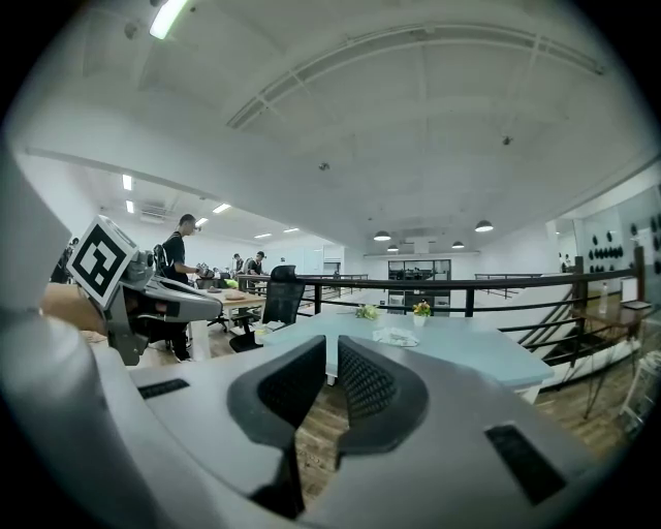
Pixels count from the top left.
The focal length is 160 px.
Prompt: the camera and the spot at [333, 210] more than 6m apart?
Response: Nope.

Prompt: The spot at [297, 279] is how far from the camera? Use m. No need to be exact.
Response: 1.6m.

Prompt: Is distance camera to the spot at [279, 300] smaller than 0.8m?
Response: Nope.

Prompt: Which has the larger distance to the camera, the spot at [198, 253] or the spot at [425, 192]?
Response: The spot at [198, 253].

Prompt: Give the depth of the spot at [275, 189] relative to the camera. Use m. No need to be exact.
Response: 3.0m.

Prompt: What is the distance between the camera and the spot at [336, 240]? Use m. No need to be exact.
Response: 5.3m.

